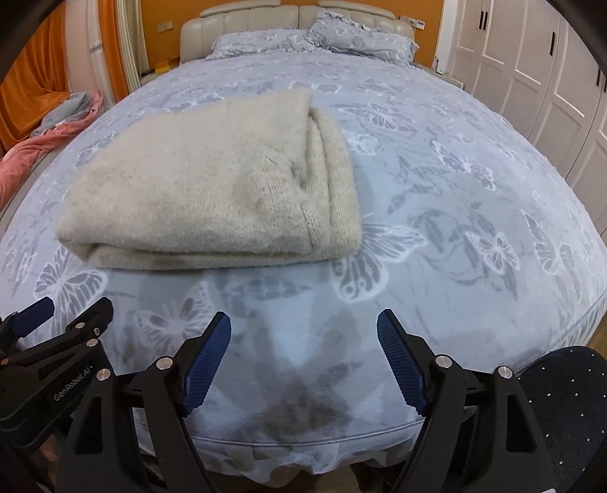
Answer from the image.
farther from camera: the point at (x=423, y=73) or the point at (x=397, y=233)? -> The point at (x=423, y=73)
Please tell me the depth of the point at (x=307, y=113) as seen from the camera. I need it in inches. -> 7.3 inches
Depth estimate for the point at (x=373, y=60), please. I need it in inches. -> 38.3 inches
Which is farther out, the point at (x=264, y=339) or the point at (x=162, y=103)? -> The point at (x=162, y=103)
